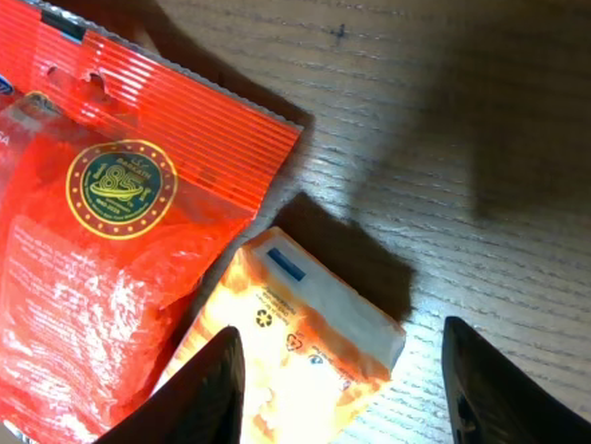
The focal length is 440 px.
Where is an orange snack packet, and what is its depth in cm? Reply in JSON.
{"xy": [323, 342], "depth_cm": 10.8}
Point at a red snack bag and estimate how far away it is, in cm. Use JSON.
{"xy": [99, 187], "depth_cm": 11.5}
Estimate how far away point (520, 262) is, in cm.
11.8
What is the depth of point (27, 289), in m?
0.122
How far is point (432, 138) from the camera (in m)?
0.116
